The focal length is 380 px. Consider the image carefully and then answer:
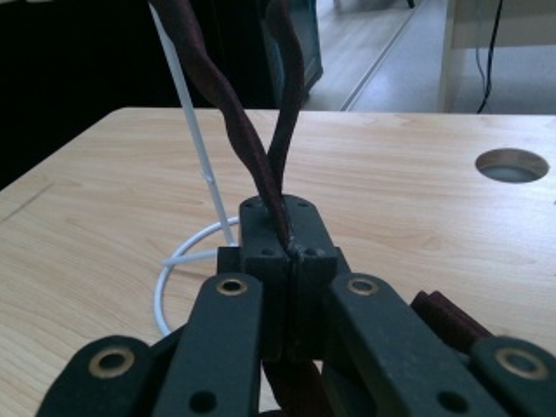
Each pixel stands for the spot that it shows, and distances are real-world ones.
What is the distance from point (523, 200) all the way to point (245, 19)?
1331 mm

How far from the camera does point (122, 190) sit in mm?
408

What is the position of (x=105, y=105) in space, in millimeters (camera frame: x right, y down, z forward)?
(-500, -299, 1049)

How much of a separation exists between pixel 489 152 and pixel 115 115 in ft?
1.722

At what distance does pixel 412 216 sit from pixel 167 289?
0.194 metres

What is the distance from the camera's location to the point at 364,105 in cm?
187.9

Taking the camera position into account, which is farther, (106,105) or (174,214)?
(106,105)

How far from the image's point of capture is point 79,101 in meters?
0.975

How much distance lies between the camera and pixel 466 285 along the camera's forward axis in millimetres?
240

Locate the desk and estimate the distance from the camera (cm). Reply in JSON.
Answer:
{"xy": [511, 165], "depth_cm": 32.3}

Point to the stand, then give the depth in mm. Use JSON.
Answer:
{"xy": [176, 280], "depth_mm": 288}

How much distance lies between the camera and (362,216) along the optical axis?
305 millimetres

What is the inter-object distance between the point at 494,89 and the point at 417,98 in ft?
0.985

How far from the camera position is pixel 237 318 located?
64mm

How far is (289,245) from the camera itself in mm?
86

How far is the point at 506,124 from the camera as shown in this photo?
1.204 feet

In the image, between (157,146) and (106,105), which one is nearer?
(157,146)

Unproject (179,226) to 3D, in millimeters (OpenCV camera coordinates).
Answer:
(-90, 17, 337)

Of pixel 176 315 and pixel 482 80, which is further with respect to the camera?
pixel 482 80

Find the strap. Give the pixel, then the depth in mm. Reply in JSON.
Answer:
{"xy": [259, 157], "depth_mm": 92}
